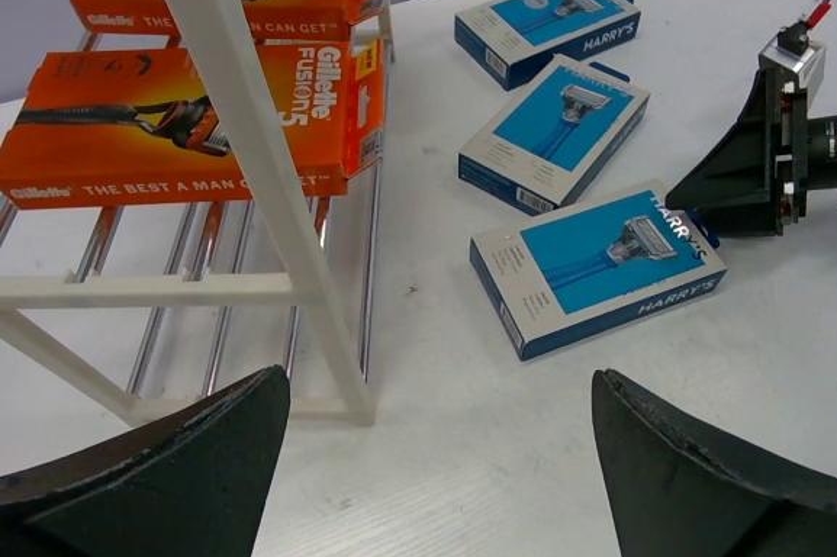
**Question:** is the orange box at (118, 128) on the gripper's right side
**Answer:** No

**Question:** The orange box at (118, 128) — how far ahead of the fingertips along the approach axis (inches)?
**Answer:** 7

